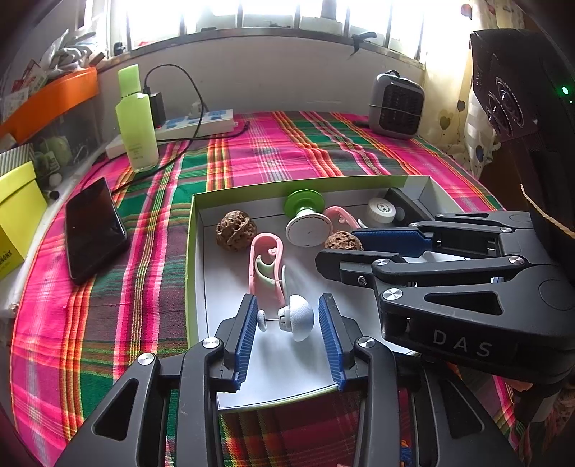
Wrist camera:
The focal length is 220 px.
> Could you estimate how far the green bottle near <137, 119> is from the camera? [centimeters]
approximately 20.2 centimeters
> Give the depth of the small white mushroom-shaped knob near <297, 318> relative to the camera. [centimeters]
approximately 10.8 centimeters
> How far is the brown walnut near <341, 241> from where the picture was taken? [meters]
approximately 0.136 meters
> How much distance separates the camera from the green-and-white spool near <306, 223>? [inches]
approximately 6.0 inches
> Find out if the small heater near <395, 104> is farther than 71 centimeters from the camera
no
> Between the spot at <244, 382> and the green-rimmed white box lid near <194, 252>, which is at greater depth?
the green-rimmed white box lid near <194, 252>
